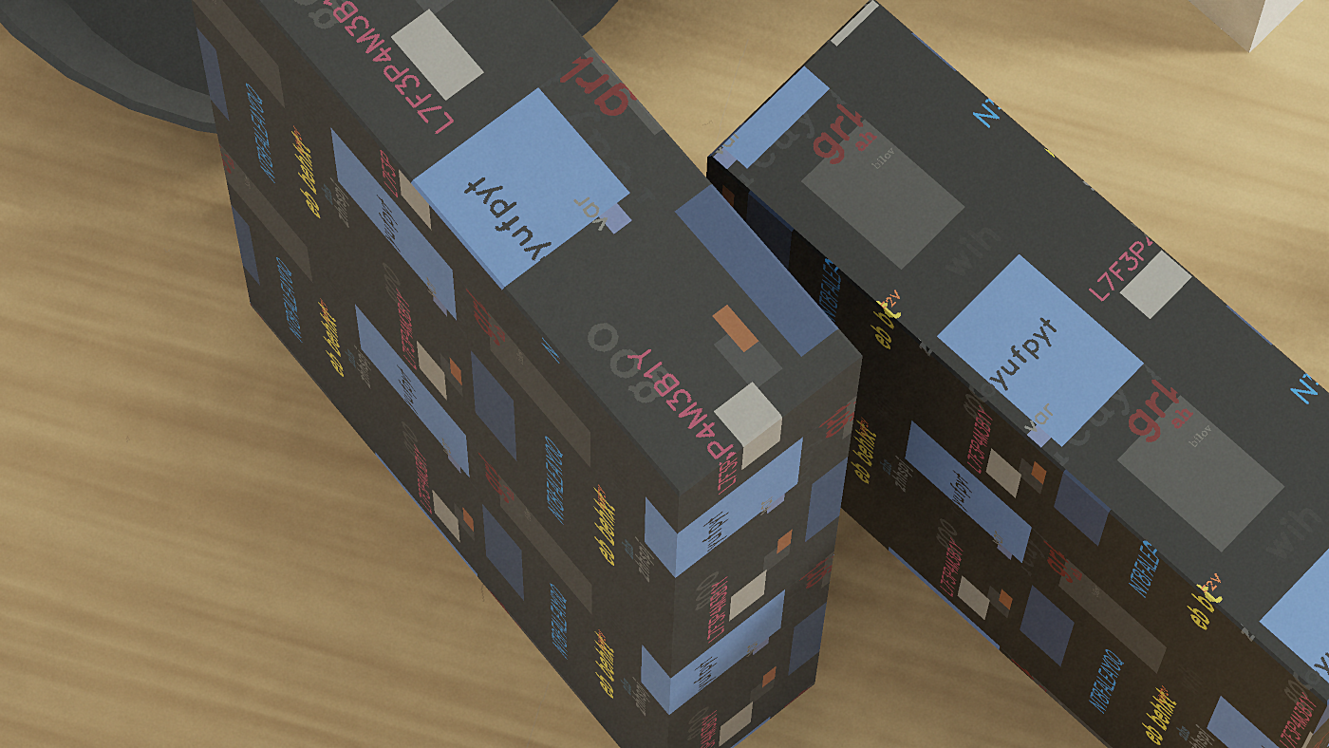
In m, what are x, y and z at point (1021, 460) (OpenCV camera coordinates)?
(0.092, 0.022, 1.252)

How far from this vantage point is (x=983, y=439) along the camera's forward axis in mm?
1262

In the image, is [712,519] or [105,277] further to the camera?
[105,277]

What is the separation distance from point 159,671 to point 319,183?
213mm

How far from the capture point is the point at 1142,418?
1238mm

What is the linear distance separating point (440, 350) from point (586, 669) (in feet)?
0.478

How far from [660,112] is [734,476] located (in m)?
0.328

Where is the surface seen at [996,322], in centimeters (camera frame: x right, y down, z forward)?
(8.5, -1.3, 124.6)

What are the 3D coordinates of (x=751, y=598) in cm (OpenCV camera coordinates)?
(2.2, 5.8, 125.1)

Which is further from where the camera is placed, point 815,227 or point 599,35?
point 599,35

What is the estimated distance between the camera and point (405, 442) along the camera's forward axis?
1360 mm

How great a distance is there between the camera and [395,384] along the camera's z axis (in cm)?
131.9

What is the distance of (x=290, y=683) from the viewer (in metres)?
1.389

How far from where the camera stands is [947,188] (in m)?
1.259

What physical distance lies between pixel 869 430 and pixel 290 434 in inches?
7.27

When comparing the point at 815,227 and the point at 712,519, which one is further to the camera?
the point at 815,227

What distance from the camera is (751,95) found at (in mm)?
1452

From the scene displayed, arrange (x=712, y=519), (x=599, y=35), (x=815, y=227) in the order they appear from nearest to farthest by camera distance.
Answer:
(x=712, y=519)
(x=815, y=227)
(x=599, y=35)

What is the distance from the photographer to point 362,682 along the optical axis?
138.9cm

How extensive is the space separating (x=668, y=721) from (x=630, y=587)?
3.18 inches

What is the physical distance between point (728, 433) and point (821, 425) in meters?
0.040

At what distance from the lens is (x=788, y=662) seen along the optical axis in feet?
4.403

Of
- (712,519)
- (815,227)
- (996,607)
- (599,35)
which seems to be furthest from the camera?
(599,35)
